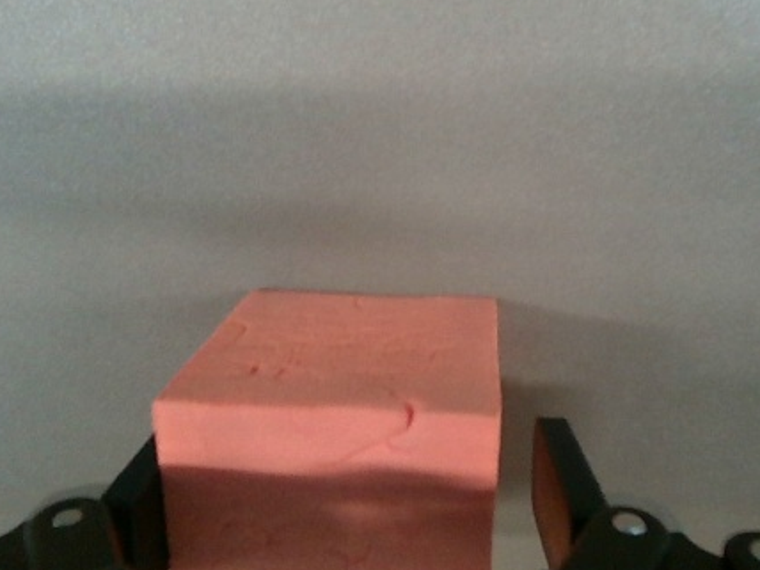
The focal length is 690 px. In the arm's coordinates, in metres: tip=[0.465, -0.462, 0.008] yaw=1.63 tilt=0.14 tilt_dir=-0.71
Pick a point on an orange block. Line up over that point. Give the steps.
Orange block: pixel (336, 466)
Spot straight below the gripper: (368, 466)
Gap right in the picture ≈ 0.000 m
Gap up in the picture ≈ 0.022 m
Picture right, in the arm's axes = (cos(yaw), sin(yaw)) = (cos(1.63), sin(1.63)) = (-0.059, 0.998)
Picture up, in the arm's axes = (-sin(yaw), cos(yaw)) = (-0.998, -0.059)
Move = gap right · picture right + gap up · picture up = 0.000 · (-0.059, 0.998) + 0.022 · (-0.998, -0.059) = (-0.022, -0.001) m
New position = tip + move = (0.465, -0.462) + (-0.022, -0.001) = (0.443, -0.463) m
Distance to move = √((-0.022)² + (-0.001)²) = 0.022 m
Lined up already (within 0.02 m)? 0.022 ≥ 0.02, so no
